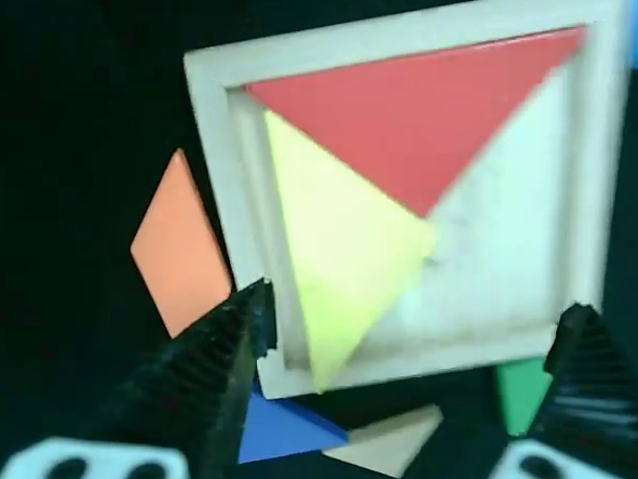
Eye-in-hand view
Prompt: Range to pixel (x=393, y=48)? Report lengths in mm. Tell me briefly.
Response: Pixel (x=393, y=48) lies at roughly 139 millimetres from the camera.

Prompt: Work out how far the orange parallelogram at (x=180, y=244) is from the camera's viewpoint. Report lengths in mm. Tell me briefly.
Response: The z-distance from the camera to the orange parallelogram at (x=180, y=244) is 155 millimetres.

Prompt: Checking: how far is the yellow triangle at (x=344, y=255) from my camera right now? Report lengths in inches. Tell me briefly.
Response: The camera is separated from the yellow triangle at (x=344, y=255) by 6.4 inches.

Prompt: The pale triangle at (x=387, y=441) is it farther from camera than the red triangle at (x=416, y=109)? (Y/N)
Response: Y

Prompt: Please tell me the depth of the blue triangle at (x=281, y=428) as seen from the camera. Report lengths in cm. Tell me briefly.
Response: The distance from the camera to the blue triangle at (x=281, y=428) is 18.8 centimetres.

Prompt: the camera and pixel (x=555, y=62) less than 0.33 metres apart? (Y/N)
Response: Y

